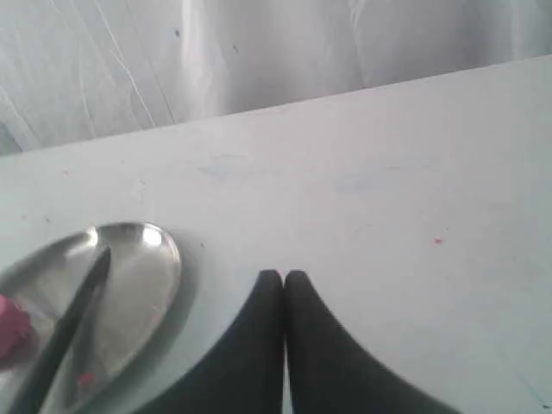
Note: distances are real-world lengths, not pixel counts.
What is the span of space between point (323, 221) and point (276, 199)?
8.2 centimetres

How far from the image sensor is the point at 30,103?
93.6cm

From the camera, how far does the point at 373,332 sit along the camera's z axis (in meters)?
0.326

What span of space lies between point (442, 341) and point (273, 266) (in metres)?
0.166

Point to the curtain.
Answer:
(260, 52)

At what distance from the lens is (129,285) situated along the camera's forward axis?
0.442 m

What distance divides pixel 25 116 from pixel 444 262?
94.3 centimetres

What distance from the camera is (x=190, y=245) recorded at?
484 mm

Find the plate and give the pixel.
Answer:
[160, 251]

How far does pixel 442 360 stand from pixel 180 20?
70.3cm

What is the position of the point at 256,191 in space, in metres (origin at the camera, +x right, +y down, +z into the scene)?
(-0.023, 0.007, 0.548)

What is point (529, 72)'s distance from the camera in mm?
645

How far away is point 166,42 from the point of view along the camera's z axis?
809 mm

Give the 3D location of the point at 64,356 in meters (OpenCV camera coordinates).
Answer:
(-0.187, 0.151, 0.382)

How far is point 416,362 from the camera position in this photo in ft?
0.973

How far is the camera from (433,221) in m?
0.415

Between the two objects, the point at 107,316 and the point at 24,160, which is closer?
the point at 107,316

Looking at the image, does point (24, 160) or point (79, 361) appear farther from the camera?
point (24, 160)

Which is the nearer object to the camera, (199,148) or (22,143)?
(199,148)
